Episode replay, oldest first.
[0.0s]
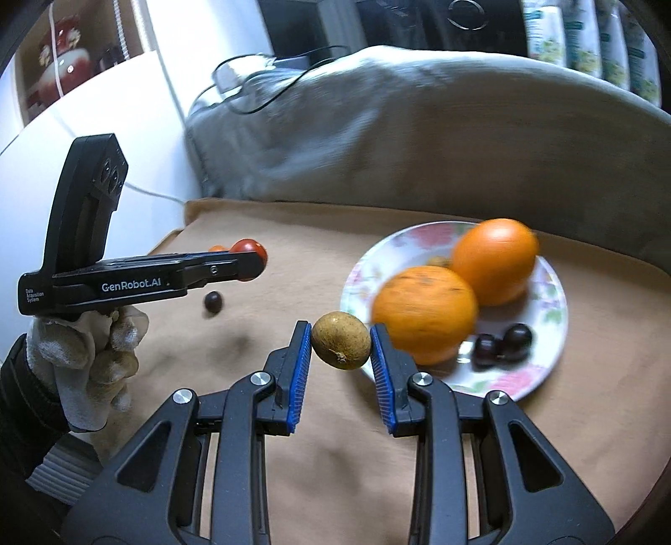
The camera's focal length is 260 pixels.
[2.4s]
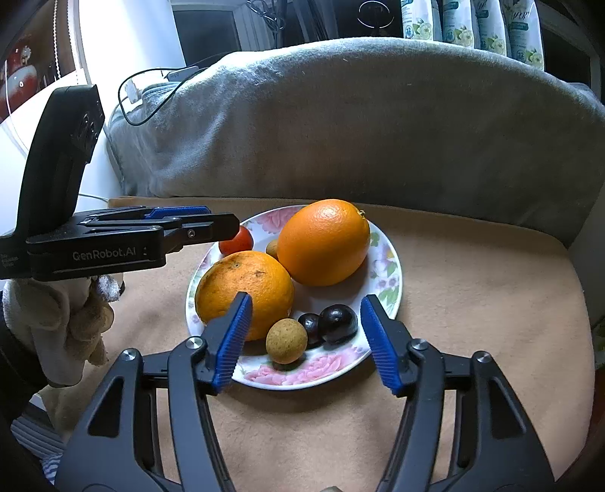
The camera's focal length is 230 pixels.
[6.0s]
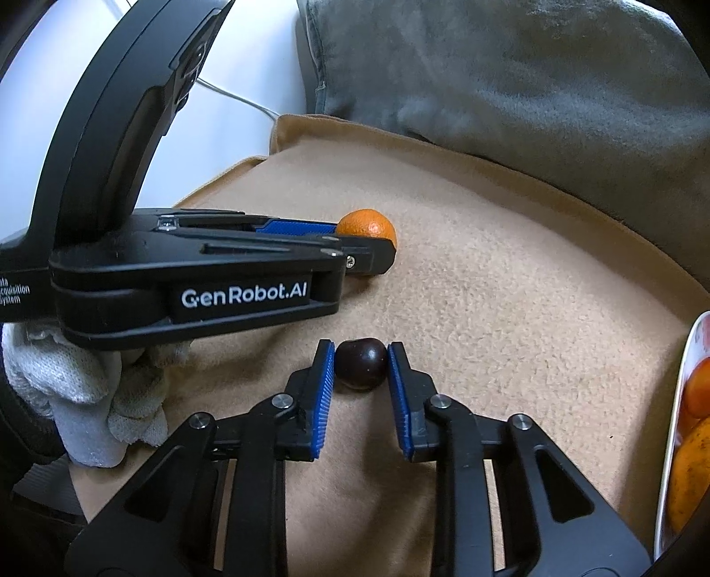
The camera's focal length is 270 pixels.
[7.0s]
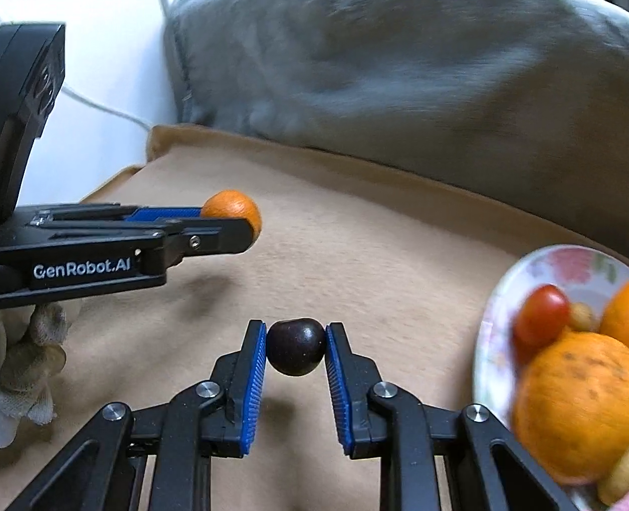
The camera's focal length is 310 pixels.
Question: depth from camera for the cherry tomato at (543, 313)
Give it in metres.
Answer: 0.116

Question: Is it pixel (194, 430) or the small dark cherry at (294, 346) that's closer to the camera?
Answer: pixel (194, 430)

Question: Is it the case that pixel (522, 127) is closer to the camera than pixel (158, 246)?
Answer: No

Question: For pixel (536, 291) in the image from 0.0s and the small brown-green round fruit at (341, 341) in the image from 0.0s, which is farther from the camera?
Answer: pixel (536, 291) in the image from 0.0s

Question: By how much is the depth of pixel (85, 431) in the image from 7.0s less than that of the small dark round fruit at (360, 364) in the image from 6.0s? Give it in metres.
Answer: 0.060

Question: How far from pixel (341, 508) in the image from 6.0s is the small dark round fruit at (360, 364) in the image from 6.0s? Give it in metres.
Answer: 0.067

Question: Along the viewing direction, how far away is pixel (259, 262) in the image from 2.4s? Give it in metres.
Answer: 0.159

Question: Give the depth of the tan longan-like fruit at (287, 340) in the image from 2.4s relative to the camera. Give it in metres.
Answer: 0.132

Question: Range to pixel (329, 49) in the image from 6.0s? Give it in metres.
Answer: 0.223

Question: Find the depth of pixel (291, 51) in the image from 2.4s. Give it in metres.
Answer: 0.163

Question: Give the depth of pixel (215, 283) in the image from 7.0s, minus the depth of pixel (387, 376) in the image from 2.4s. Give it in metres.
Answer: 0.138

